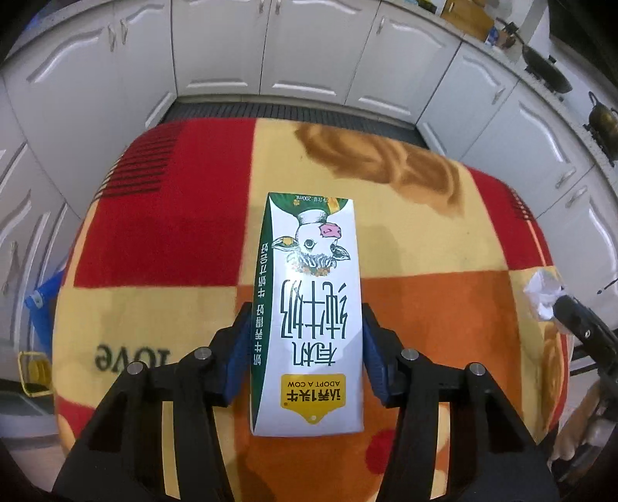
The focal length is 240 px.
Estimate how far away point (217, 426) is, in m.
0.097
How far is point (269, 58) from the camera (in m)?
0.832
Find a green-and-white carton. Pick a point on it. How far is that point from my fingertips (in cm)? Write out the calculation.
Where the fingertips would meet: at (305, 314), depth ~ 13.1 cm
Green-and-white carton: at (305, 321), depth ~ 9.8 cm
Forward = object depth - fingertip depth = 9.8 - 13.1 = -3.3 cm
Right of the fingertips ~ 0.0 cm
Down from the fingertips ~ -0.6 cm
Straight-line distance = sqrt(forward**2 + right**2 + down**2) = sqrt((-3.3)**2 + 0.0**2 + (-0.6)**2) = 3.4 cm
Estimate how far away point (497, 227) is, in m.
0.210
